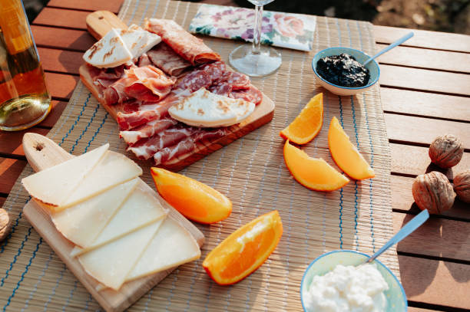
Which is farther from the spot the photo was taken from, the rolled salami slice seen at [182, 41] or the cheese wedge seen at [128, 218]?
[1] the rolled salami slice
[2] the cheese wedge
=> 1
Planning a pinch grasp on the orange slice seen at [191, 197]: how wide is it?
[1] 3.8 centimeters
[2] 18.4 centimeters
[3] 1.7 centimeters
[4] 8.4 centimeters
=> 1
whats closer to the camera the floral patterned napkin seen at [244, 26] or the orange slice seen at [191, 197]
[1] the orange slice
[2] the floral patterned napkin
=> 1
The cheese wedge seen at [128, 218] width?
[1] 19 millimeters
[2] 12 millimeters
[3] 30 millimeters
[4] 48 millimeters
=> 4
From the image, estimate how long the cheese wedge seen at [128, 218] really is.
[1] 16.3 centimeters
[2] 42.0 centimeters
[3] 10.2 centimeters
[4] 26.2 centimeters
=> 3
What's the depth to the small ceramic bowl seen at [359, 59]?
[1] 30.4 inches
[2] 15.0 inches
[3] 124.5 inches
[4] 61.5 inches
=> 1
